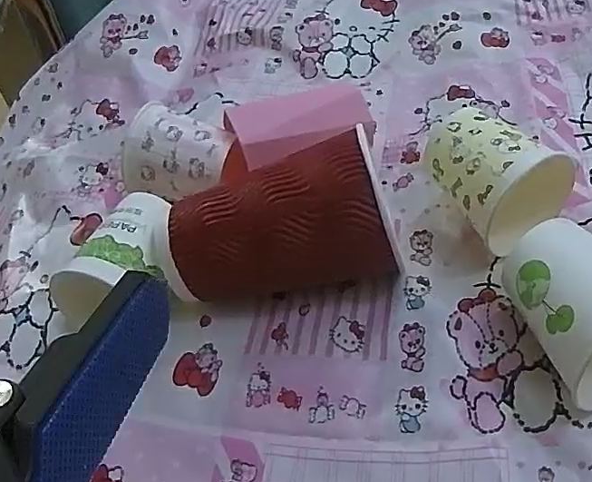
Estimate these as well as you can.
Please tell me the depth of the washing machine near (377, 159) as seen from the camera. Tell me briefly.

I don't see any washing machine in this image.

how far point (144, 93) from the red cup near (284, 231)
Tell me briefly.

From point (144, 93) to the red cup near (284, 231) it is 29.9 cm.

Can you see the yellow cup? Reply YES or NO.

YES

